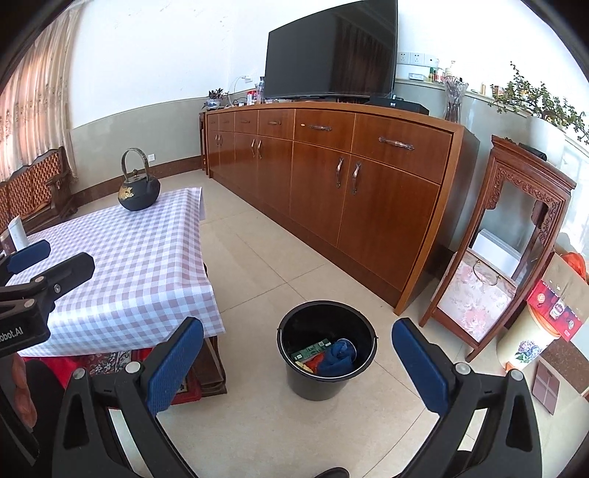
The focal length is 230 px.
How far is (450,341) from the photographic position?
0.745m

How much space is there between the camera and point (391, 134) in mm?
649

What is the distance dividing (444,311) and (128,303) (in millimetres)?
996

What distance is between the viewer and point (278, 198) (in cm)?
135.0

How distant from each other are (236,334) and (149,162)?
101.75 inches

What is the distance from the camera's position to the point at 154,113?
6.230 ft

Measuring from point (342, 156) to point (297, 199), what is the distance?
0.405m

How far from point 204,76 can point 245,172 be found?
1.826 metres

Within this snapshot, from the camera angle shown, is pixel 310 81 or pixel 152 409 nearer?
pixel 152 409

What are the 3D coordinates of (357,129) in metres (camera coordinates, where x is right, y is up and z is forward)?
(0.231, 0.474, 0.749)

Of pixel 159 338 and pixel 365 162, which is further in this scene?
pixel 365 162

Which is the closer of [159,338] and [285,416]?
[159,338]

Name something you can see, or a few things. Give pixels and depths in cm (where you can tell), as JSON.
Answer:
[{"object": "carved wooden stand", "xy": [508, 235]}, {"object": "long wooden sideboard", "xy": [331, 177], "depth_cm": 94.8}, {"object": "black trash bucket", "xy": [325, 355], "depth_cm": 56.9}]

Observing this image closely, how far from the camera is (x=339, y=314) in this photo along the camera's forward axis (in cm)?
61.5

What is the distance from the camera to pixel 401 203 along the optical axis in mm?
723

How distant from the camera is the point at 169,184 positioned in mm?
2176

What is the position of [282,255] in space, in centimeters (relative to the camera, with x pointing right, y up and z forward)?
(-7.4, -1.1, 118.8)

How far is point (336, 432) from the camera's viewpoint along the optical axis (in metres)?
0.496
